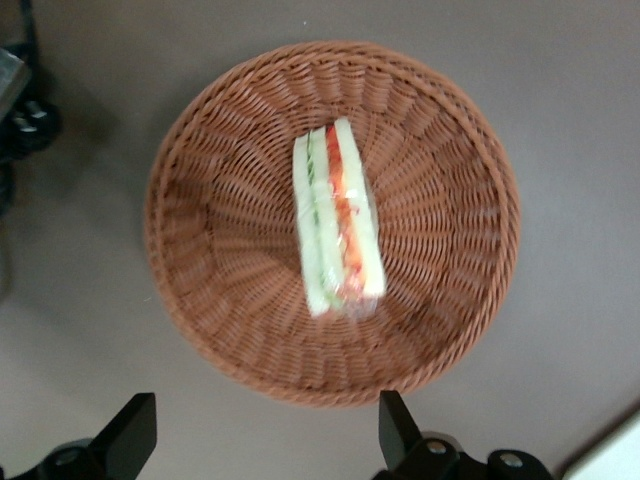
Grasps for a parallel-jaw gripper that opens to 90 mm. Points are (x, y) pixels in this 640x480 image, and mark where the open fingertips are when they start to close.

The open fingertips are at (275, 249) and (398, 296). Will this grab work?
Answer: Yes

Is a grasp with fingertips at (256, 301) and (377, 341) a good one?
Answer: No

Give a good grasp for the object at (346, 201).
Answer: [[288, 265], [388, 227]]

